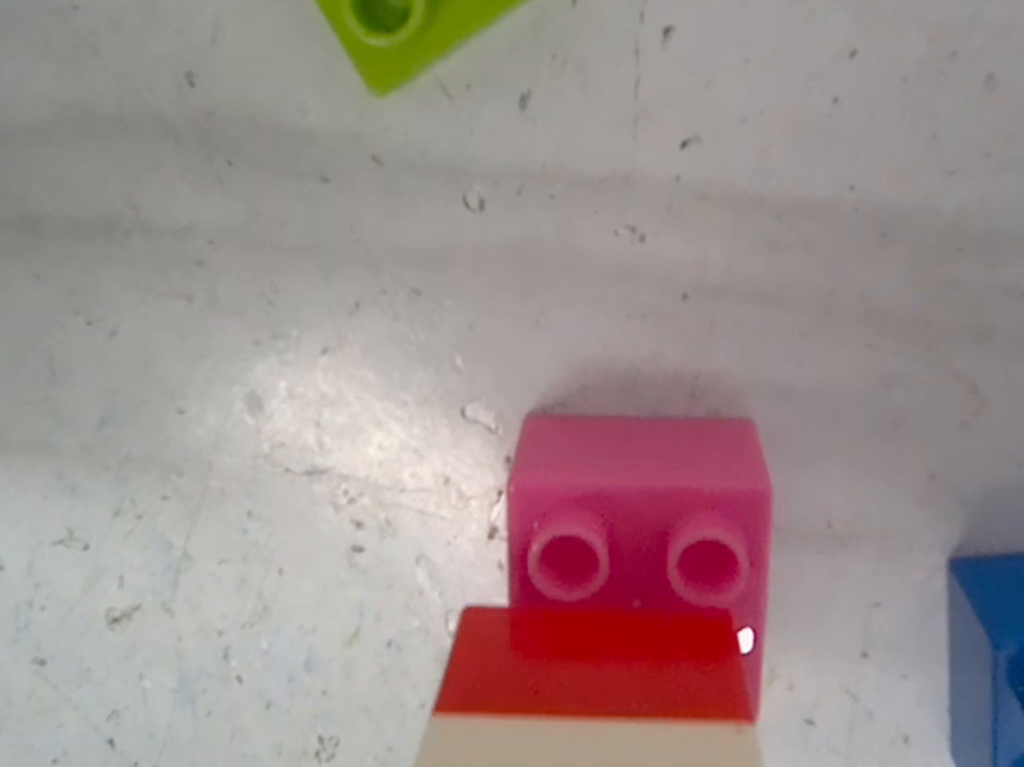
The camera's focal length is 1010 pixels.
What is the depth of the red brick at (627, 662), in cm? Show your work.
Physical size ~ 3.2 cm
Edge pixels: (450, 658), (758, 666)
Size in pixels = sqrt((758 - 450)**2 + (666 - 658)**2) = 308 px
Distance = focal length * physical size / size in pixels = 1010 * 3.2 / 308 = 10.5 cm
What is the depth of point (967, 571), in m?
0.136
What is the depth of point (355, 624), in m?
0.145
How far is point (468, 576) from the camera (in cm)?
14.3
